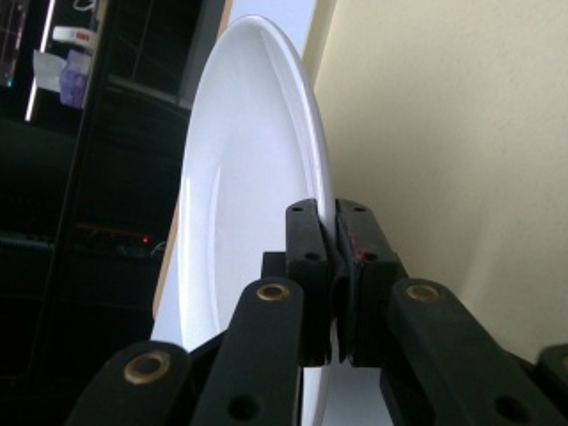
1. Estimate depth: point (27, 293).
Around 1.162 m
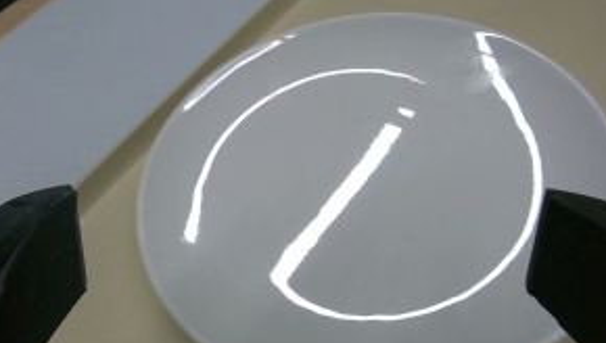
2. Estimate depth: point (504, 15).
Around 0.269 m
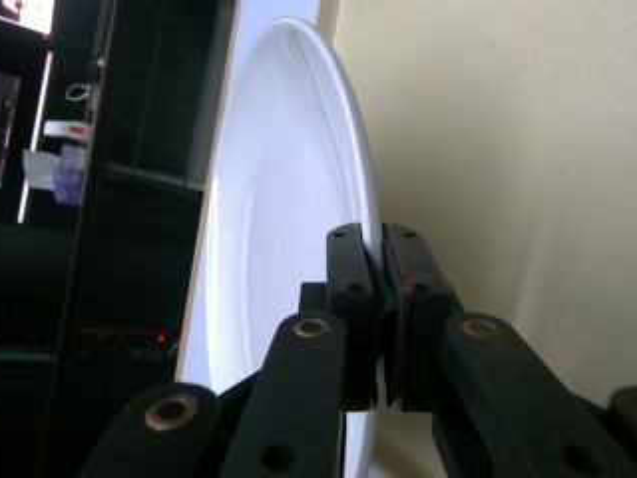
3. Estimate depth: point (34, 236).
Around 1.414 m
